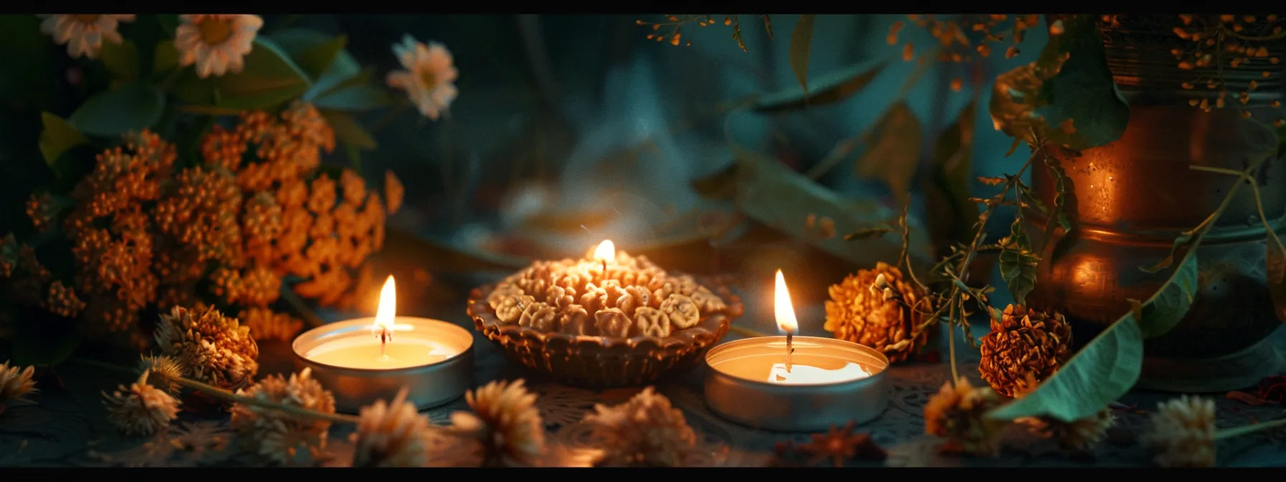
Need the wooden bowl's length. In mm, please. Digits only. 54
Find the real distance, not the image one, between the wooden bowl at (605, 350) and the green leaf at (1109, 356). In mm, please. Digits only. 105
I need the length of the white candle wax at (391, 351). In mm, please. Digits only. 37
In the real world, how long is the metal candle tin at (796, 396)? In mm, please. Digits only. 38
